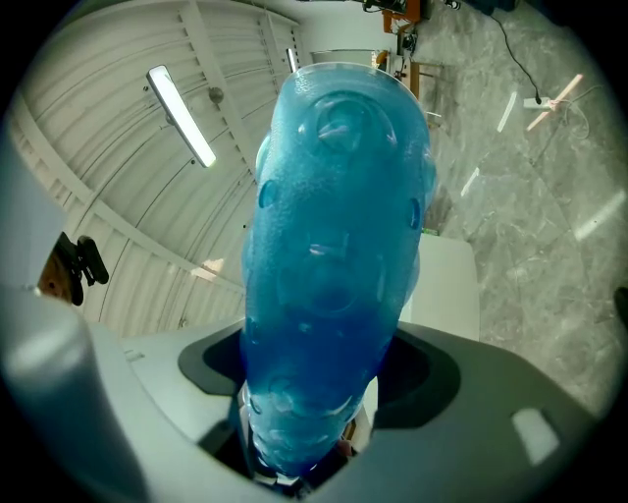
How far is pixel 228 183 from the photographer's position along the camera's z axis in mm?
1999

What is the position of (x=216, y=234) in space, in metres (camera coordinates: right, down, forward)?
(-1.440, -0.195, 1.982)

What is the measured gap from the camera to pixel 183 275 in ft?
5.033

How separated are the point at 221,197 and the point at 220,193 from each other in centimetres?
7.6

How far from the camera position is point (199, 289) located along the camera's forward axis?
1.789 m

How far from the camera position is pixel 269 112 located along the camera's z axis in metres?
2.434

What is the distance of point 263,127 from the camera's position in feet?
8.019

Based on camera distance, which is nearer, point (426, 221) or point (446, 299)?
point (446, 299)

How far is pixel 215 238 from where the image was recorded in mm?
1974

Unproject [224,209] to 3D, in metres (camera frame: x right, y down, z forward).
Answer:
(-1.363, -0.580, 2.047)

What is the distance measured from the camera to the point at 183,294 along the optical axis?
5.007 ft

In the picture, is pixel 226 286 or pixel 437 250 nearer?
pixel 437 250

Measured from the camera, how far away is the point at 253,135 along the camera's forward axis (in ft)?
7.486

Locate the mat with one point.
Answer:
[334, 247]

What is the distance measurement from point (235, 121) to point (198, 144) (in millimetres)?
888

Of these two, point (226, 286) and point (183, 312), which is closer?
point (183, 312)

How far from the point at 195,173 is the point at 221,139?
2.214ft

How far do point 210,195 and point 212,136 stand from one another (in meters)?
0.842
